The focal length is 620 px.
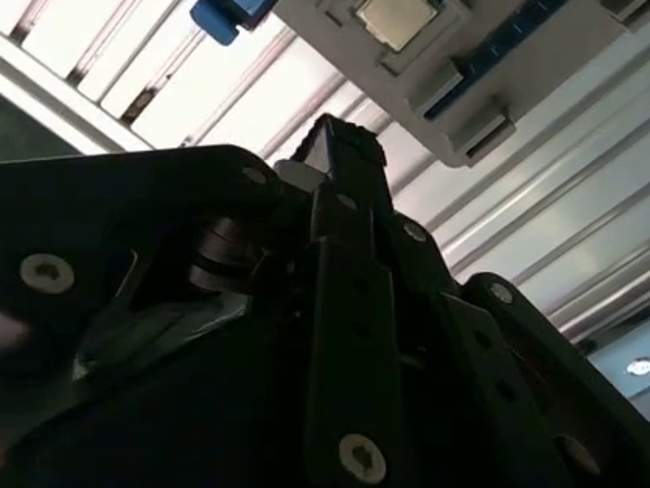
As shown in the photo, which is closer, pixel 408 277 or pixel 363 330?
pixel 363 330

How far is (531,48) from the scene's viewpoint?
1.133 ft

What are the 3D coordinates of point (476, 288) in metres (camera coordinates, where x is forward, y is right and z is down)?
(0.121, 0.029, 0.008)

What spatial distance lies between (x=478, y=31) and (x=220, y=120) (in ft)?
0.536

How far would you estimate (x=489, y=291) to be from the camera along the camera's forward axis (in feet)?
0.394

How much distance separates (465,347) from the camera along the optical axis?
0.092m

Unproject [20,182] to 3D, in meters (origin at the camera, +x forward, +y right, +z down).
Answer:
(0.083, -0.042, -0.008)

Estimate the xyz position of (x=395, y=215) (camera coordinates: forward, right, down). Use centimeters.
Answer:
(13.3, 1.5, -0.6)

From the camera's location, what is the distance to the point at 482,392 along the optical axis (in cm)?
8.4

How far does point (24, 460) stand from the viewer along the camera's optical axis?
57mm

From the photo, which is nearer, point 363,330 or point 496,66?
point 363,330

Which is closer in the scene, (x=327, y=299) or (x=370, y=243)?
(x=327, y=299)

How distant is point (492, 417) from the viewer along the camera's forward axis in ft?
0.263

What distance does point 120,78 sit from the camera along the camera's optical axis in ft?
1.205

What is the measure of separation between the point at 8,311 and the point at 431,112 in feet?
1.002

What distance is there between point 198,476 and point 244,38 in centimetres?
32.4

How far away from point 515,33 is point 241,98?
16.2 centimetres

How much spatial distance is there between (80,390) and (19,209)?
2.5cm

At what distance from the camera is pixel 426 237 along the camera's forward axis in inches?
5.21

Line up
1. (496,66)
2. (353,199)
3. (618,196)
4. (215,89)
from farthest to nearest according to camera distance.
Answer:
(618,196) → (215,89) → (496,66) → (353,199)

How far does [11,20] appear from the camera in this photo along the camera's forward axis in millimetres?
347

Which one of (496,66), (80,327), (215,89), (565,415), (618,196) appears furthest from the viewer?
(618,196)

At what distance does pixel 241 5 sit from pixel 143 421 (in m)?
0.154
